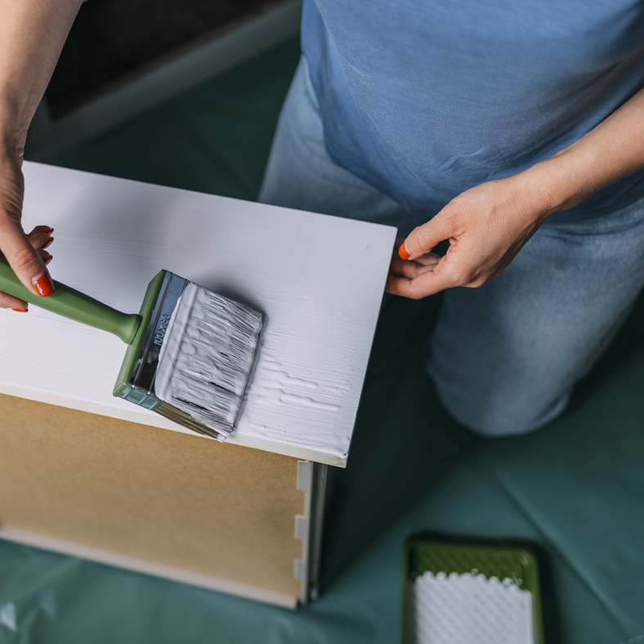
depth reading for the blue jeans = 74.6 centimeters
viewer distance to the paintbrush = 52.2 centimeters
true distance the paintbrush located at [160, 340] to the green paintbrush handle located at [53, 303] = 7.0 centimeters
the green paintbrush handle depth = 51.4 centimeters
